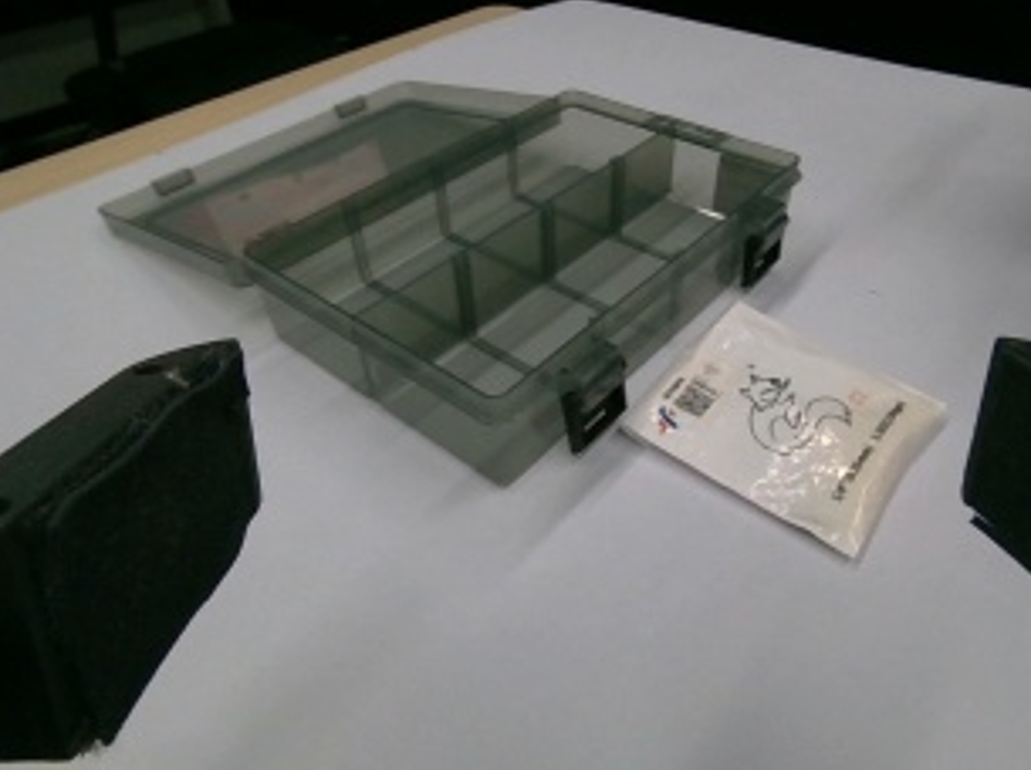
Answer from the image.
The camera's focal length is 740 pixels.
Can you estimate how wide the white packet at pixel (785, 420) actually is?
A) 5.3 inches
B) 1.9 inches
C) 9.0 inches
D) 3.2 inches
D
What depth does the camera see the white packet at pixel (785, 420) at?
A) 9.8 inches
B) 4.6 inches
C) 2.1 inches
A
